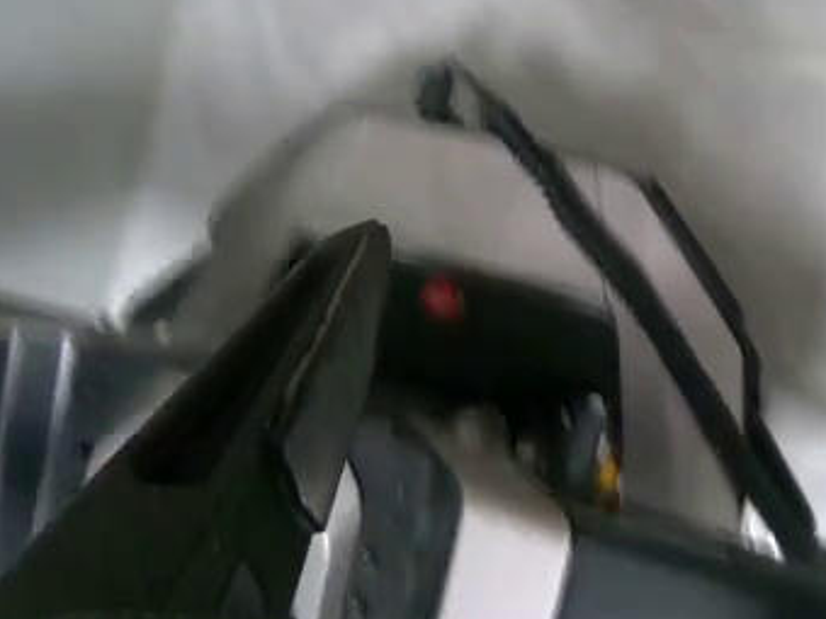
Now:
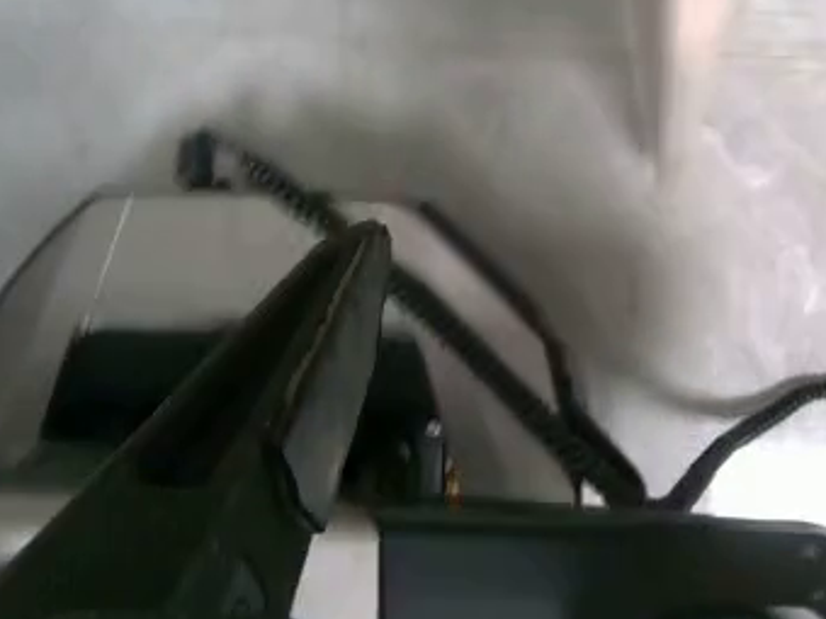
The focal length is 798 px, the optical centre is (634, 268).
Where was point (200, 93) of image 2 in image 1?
[520, 42]
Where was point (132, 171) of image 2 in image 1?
hidden
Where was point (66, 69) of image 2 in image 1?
out of view
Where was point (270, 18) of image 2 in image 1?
out of view
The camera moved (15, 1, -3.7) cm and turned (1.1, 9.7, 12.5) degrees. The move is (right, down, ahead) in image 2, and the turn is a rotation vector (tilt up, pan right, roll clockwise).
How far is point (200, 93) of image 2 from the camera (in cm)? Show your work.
Same point in image 1: (520, 42)
Lens distortion: small
Without the rotation = (520, 42) rotated by (-1.1, -9.7, -12.5) degrees = (332, 95)
Disparity in x = 332 − 200 = 132 px
Pixels from centre = 332 − 634 = -302 px
Depth = (focal length × move right − pixels from centre × move ahead) / disparity = (798 × 15 − (-302) × (-3.7)) / 132 = (11970 − 1117.4) / 132 = 10852.6 / 132 = 82.2 cm
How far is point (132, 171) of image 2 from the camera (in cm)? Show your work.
Same point in image 1: hidden, so can't triangulate
Depth ≈ 80.9 cm
